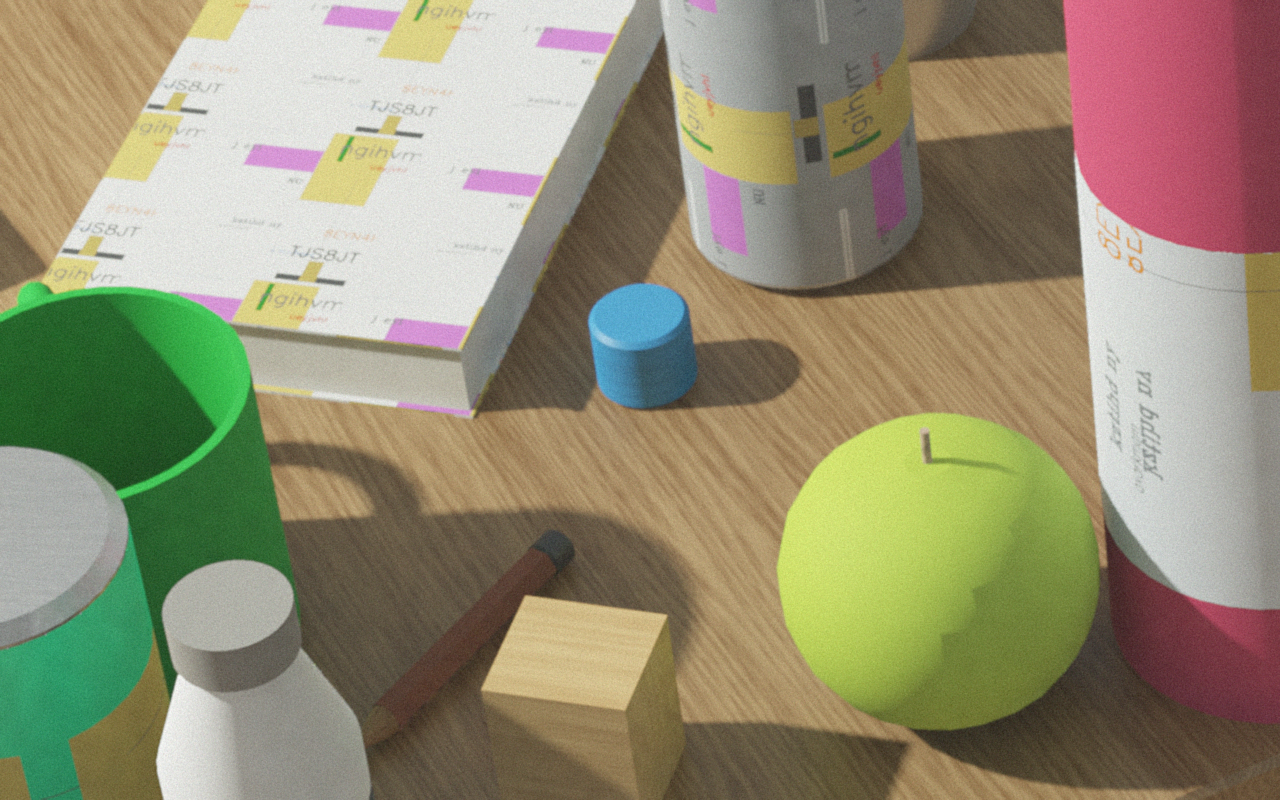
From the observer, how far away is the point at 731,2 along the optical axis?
4.903 ft

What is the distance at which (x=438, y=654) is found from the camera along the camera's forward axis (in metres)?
1.451

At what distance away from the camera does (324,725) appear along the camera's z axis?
1277 mm

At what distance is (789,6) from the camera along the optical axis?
4.897ft

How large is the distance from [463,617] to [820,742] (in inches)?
4.09

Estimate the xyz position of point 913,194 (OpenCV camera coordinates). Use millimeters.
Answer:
(77, -58, 1562)

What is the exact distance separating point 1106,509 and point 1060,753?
0.063 metres

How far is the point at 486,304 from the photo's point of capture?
1541mm

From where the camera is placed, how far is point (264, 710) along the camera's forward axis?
4.152 ft

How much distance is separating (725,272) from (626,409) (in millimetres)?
58

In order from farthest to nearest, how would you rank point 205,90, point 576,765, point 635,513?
1. point 205,90
2. point 635,513
3. point 576,765

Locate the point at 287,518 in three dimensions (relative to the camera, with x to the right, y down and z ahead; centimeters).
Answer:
(-9.6, 3.2, 151.4)

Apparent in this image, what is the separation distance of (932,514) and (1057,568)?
3.5 cm

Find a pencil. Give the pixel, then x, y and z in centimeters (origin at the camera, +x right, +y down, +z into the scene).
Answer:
(467, 636), at (-4.5, 6.2, 145.6)

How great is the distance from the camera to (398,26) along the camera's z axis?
1.635 metres

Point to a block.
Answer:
[584, 704]

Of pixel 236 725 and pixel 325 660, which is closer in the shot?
pixel 236 725

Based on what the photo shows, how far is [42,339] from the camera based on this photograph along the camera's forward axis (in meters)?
1.465

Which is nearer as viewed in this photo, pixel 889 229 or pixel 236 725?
pixel 236 725
